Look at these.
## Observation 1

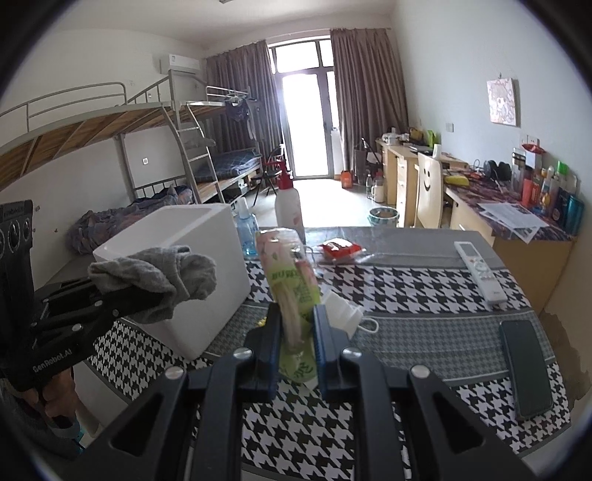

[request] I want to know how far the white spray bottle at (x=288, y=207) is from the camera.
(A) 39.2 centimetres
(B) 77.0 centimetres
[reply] (A)
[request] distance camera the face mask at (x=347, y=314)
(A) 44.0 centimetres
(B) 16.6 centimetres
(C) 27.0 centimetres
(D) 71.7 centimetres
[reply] (C)
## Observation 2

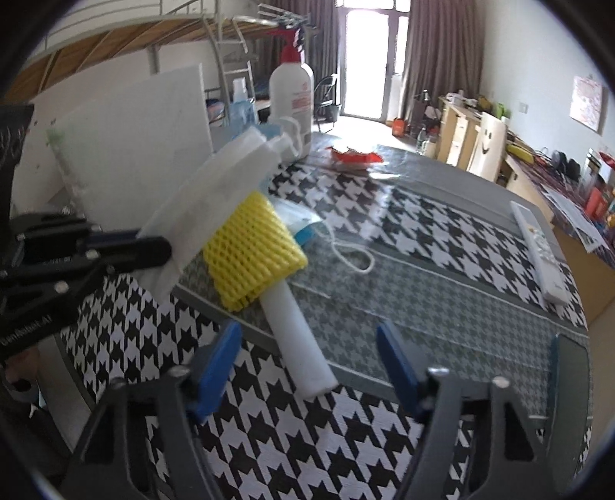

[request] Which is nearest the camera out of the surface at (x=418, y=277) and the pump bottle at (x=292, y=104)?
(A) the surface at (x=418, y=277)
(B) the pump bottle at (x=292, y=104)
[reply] (A)
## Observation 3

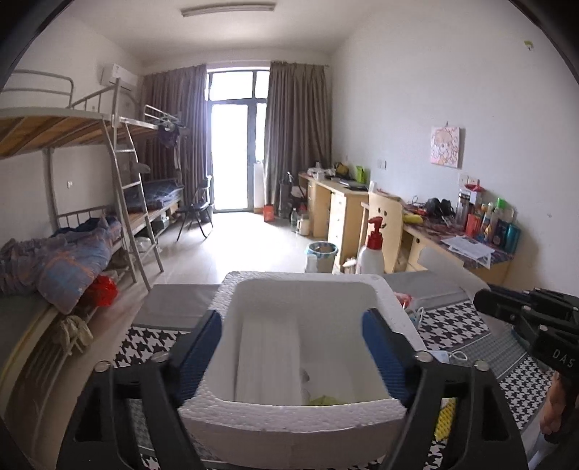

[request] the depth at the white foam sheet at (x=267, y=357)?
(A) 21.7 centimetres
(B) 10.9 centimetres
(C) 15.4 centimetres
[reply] (A)
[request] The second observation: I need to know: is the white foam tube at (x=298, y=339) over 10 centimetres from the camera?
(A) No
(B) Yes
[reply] (B)
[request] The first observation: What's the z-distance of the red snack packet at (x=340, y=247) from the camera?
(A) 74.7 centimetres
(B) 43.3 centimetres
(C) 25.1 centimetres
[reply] (B)
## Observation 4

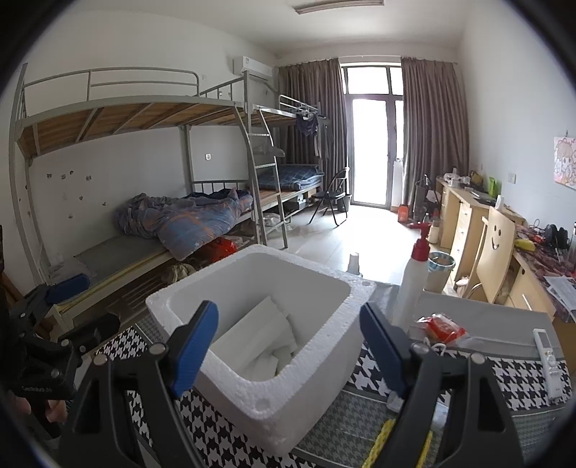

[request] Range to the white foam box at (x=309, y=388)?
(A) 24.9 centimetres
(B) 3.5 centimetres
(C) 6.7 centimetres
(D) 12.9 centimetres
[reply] (D)
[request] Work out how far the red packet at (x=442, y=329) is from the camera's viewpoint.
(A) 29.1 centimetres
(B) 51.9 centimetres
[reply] (A)
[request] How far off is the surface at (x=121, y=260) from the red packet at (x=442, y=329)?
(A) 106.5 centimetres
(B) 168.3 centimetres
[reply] (B)
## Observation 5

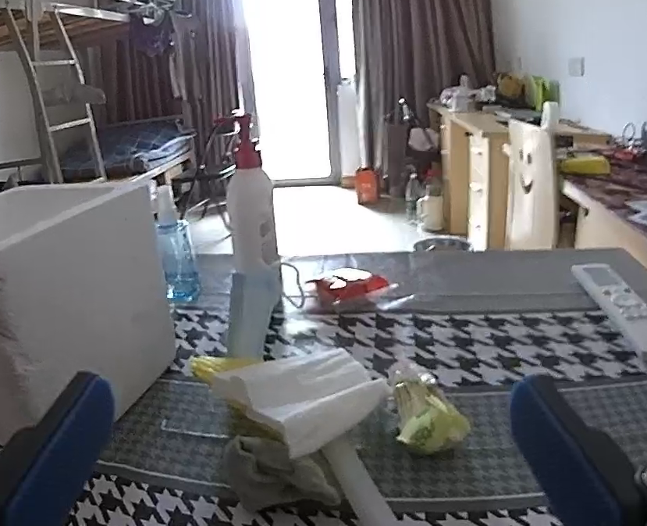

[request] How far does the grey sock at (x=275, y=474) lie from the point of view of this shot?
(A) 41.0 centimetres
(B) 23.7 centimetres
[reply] (B)
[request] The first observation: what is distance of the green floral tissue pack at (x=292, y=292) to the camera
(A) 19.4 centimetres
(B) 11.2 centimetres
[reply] (B)
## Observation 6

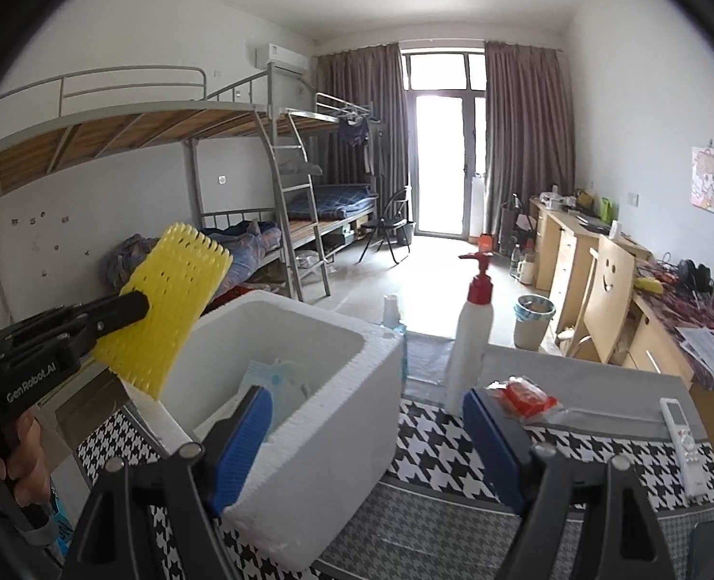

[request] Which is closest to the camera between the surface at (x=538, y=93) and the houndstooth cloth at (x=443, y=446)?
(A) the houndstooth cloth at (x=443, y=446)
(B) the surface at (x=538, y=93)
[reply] (A)
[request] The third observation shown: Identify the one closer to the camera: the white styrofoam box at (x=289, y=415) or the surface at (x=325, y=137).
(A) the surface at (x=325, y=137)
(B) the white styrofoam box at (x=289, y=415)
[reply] (B)
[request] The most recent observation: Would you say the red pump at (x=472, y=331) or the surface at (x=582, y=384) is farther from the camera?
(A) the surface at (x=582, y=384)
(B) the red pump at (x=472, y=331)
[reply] (A)
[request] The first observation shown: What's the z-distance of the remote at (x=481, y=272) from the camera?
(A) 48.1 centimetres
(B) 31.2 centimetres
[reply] (B)
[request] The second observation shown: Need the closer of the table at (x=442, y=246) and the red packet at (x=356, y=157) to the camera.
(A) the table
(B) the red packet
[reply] (A)
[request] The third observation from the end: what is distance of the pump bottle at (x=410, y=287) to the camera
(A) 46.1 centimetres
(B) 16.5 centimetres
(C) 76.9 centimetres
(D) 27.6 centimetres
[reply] (D)
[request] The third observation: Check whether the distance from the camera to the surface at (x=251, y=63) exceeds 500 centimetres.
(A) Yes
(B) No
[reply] (B)
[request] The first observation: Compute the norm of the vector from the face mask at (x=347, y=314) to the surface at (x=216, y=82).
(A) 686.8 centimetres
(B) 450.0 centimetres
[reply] (B)
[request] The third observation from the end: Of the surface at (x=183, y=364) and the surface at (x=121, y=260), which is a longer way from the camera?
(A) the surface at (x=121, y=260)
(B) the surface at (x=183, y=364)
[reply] (A)
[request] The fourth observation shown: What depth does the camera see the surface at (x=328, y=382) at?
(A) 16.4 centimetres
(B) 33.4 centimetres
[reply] (A)
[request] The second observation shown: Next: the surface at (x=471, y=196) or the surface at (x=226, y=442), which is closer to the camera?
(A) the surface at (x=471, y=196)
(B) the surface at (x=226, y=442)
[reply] (B)
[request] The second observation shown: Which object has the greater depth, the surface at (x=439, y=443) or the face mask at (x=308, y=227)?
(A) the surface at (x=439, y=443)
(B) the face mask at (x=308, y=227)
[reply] (B)
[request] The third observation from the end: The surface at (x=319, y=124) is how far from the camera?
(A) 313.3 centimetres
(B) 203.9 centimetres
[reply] (A)
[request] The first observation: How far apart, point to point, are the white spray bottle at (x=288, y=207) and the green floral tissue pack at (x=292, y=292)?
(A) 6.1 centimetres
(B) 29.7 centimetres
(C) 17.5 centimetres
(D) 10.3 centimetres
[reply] (B)
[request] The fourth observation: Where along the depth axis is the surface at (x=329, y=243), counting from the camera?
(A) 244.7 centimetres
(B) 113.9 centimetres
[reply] (A)
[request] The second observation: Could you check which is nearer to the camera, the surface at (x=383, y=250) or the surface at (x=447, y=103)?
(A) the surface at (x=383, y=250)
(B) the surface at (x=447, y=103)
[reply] (A)
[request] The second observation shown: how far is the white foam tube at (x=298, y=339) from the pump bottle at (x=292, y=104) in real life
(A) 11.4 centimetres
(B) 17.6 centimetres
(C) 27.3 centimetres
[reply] (C)
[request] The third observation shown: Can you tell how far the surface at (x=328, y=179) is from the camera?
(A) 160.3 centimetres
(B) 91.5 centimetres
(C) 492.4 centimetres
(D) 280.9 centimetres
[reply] (D)
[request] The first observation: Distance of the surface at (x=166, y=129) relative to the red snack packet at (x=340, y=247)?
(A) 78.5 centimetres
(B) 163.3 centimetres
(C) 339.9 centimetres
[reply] (C)
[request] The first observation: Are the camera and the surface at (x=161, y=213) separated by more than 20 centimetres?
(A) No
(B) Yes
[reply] (B)
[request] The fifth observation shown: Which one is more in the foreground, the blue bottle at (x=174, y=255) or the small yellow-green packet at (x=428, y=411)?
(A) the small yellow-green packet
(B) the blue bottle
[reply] (A)
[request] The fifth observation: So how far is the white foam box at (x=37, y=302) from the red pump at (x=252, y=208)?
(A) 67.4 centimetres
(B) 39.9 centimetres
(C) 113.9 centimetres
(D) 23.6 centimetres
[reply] (D)
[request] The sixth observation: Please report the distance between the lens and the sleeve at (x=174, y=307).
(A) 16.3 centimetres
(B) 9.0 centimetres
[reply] (A)
